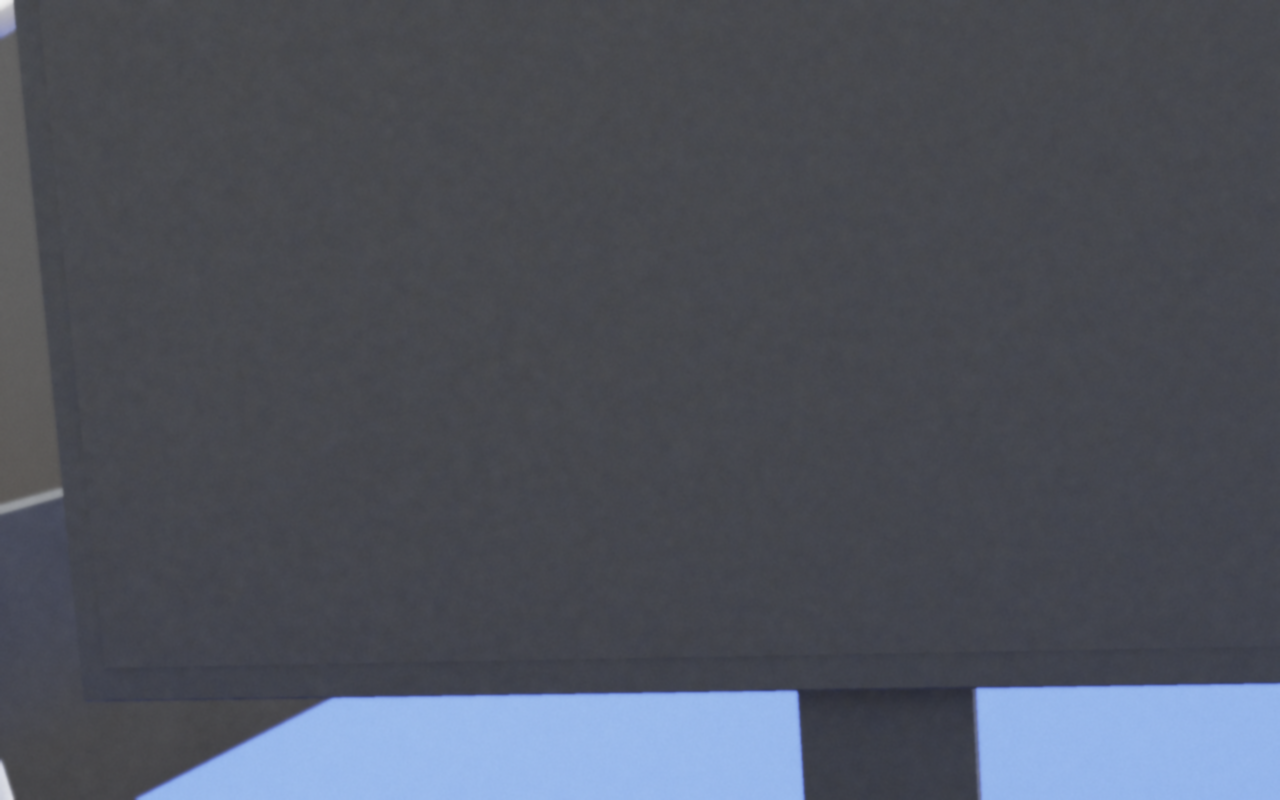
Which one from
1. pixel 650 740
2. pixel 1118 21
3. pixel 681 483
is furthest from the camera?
pixel 650 740

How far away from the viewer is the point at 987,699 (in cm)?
111.9

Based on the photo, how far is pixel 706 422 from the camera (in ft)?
2.17

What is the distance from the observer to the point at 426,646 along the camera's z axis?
2.265 ft

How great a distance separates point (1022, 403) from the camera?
2.112 ft

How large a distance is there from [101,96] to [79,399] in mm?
99

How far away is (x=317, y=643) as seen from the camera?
0.70 m

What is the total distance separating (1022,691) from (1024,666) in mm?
488

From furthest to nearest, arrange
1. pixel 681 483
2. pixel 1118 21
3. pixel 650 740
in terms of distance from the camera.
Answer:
pixel 650 740 → pixel 681 483 → pixel 1118 21

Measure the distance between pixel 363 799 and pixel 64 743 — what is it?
228 millimetres

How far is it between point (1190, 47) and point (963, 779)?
9.22 inches

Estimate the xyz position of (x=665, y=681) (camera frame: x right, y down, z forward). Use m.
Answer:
(0.008, 0.089, 0.677)

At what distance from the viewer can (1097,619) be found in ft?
2.13

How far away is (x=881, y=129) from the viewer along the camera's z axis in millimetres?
641

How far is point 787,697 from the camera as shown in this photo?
3.772ft

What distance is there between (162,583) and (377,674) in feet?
0.26

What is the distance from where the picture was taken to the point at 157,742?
48.67 inches

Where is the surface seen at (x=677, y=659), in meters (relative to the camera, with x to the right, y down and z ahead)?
(0.012, 0.082, 0.675)

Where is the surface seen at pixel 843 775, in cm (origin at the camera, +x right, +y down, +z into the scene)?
(6.4, 11.9, 68.0)

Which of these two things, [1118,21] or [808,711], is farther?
[808,711]

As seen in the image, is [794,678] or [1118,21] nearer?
[1118,21]

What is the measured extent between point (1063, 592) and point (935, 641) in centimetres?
4.2

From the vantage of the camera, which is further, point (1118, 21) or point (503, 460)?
point (503, 460)
